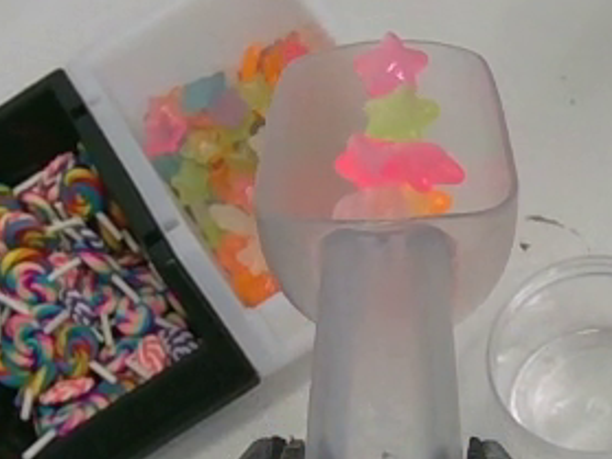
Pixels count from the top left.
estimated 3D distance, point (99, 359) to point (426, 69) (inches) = 12.5
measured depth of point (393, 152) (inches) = 7.1
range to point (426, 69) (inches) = 7.6
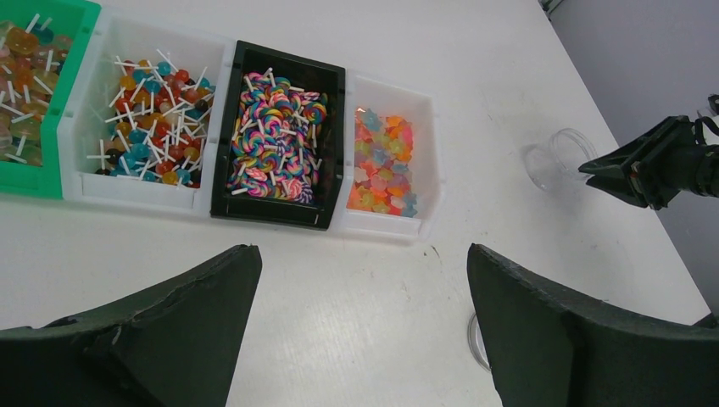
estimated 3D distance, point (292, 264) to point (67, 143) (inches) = 8.9
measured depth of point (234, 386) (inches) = 13.4
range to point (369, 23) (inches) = 22.7
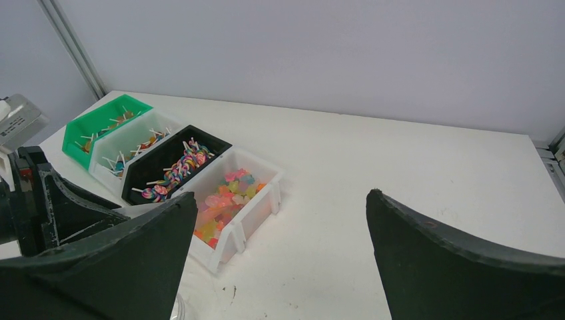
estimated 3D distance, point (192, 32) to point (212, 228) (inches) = 18.0
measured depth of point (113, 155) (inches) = 23.1
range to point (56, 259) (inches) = 2.5
